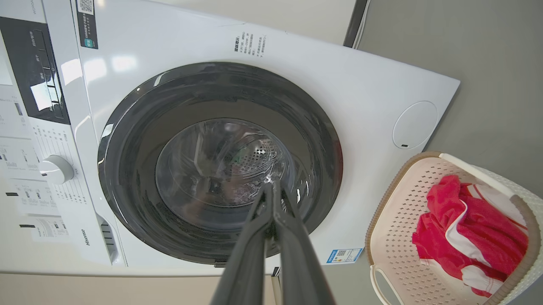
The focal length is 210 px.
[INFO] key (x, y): no key in this image
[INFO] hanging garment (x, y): hanging garment not visible
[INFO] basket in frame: yes
